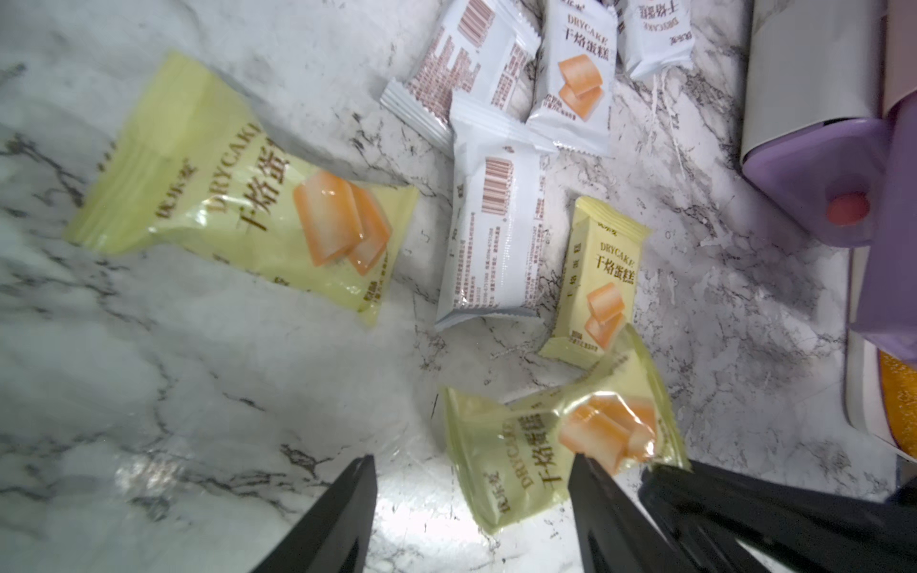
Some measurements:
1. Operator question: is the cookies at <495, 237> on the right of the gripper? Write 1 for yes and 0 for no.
1
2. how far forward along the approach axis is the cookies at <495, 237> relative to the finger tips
about 64 mm
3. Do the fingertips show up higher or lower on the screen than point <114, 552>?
higher
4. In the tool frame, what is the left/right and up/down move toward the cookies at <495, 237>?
right 11 mm and up 47 mm
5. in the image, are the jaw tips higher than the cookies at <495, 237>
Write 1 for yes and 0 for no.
0
